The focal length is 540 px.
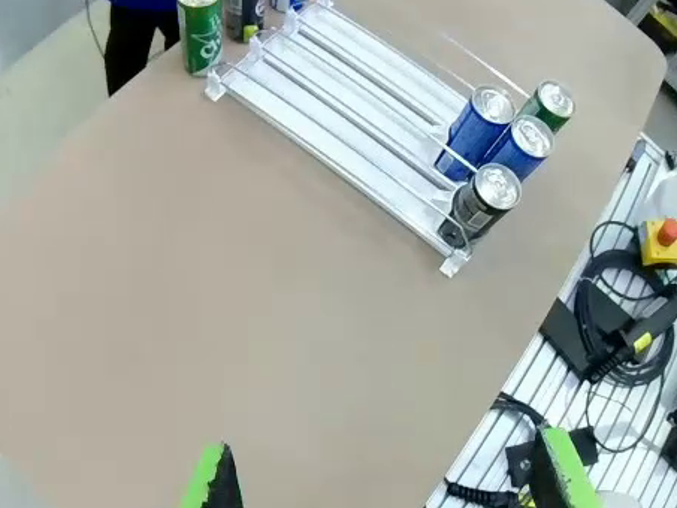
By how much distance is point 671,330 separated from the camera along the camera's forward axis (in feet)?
2.66

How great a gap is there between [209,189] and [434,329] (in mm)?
301

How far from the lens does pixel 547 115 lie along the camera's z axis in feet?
1.86

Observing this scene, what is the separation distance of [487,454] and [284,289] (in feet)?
1.25

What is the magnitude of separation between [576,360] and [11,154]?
5.455 ft

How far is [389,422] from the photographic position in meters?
0.56

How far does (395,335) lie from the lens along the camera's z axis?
589 mm

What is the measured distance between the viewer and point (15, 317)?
20.48 inches

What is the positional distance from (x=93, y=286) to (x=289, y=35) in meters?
0.42

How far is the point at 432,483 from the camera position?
0.54 metres

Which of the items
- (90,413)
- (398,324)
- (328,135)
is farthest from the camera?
(328,135)

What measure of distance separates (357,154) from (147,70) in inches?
11.60

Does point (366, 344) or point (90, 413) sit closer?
point (90, 413)

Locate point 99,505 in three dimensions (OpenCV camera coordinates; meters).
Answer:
(-0.245, 0.251, 0.472)

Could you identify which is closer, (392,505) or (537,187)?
(392,505)

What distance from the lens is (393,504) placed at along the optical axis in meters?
0.53

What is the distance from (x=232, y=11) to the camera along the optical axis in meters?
0.64

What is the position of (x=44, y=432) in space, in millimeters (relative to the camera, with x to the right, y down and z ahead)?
(-309, 180, 487)

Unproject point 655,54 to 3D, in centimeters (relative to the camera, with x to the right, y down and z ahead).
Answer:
(60.4, -39.7, 87.4)

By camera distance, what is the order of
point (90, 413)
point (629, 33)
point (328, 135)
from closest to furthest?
point (90, 413) → point (328, 135) → point (629, 33)

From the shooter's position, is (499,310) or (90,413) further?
(499,310)

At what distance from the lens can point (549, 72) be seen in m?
0.78

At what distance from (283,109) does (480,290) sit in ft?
1.07
